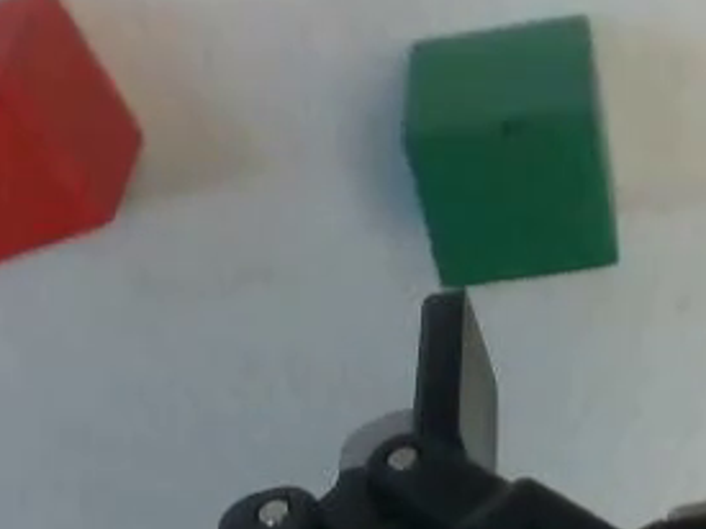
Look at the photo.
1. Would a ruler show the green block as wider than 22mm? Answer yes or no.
yes
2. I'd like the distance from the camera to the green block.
384mm
